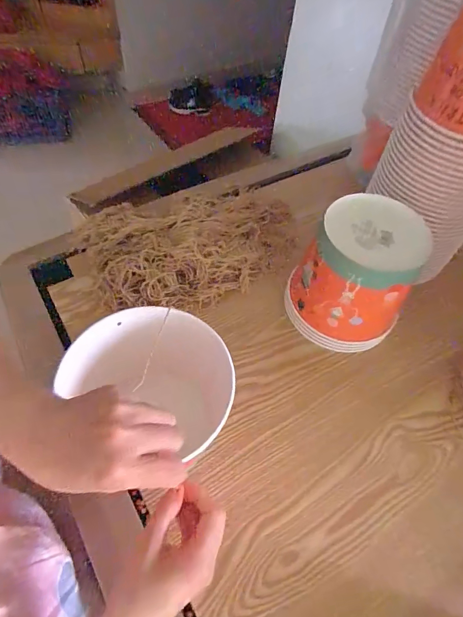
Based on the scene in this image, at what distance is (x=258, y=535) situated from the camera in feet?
1.288

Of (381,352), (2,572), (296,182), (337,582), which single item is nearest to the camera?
(2,572)

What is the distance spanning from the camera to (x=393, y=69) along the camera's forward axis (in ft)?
2.202

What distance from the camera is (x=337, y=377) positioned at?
50.4 centimetres

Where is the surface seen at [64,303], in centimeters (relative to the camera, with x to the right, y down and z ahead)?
(-24.5, -0.7, 53.6)

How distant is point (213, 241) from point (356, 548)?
0.426 m

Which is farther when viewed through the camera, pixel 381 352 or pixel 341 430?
pixel 381 352

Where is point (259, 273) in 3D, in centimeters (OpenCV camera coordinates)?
(4.5, -5.6, 58.5)

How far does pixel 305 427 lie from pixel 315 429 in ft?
0.043

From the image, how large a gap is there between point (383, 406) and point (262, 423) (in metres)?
0.165

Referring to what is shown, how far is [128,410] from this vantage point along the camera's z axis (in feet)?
0.833

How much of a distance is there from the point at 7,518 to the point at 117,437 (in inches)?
7.41

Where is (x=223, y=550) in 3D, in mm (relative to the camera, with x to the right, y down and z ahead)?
(-9, 252, 382)

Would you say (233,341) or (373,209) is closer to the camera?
(373,209)

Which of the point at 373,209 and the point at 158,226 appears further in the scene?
the point at 158,226

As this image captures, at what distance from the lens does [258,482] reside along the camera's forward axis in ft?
1.384

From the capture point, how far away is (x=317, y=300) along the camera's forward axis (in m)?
0.484

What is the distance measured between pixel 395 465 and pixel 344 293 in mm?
215

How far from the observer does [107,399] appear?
260 millimetres

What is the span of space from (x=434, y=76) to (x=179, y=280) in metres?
0.393

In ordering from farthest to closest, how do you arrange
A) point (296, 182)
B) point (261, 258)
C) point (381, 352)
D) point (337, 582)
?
point (296, 182), point (261, 258), point (381, 352), point (337, 582)

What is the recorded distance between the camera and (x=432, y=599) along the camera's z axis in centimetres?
37.4

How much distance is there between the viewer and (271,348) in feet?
1.722
